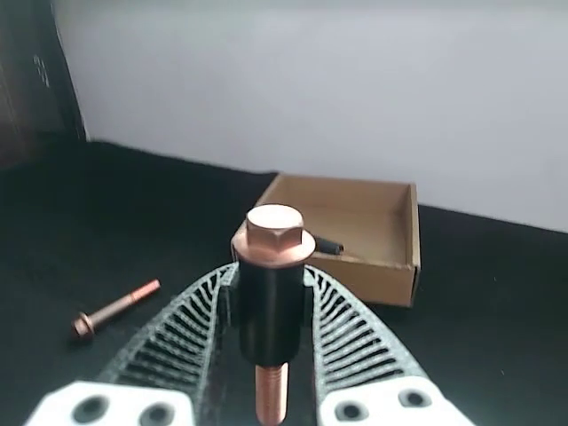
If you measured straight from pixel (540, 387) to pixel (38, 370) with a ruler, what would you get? About 13.9 inches
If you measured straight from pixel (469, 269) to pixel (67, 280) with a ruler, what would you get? About 15.5 inches
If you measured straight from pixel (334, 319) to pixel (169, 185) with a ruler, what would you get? About 21.4 inches
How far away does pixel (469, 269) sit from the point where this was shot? About 14.8 inches
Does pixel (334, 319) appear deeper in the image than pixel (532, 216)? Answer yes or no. No
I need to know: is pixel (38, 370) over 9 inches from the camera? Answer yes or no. Yes
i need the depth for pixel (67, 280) About 16.2 inches
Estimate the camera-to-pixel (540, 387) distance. About 10.2 inches
